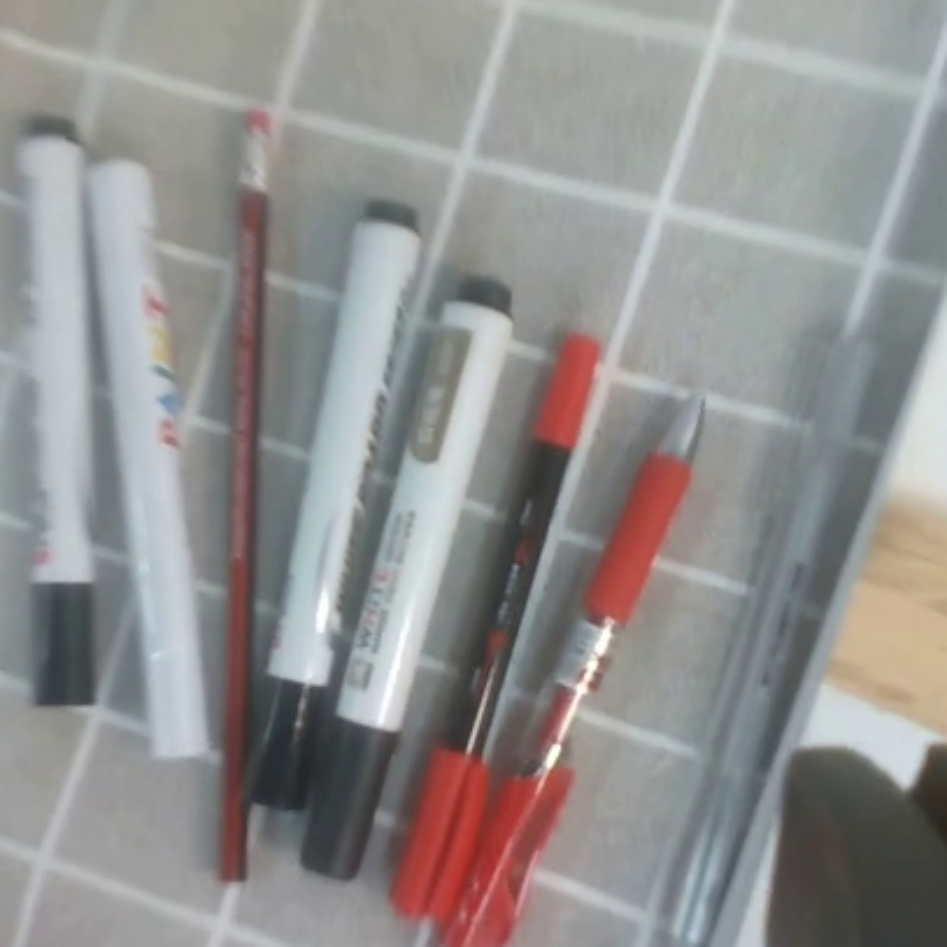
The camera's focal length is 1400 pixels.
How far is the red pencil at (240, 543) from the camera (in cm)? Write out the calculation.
Physical size ≈ 18.7 cm
Edge pixels: (228, 880), (257, 111)
Size in pixels = √((257 − 228)² + (880 − 111)²) = 770 px
Depth = focal length × physical size / size in pixels = 1400 × 18.7 / 770 = 34.0 cm
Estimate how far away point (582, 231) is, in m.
0.329
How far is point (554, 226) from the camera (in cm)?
33.0
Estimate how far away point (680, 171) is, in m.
0.324
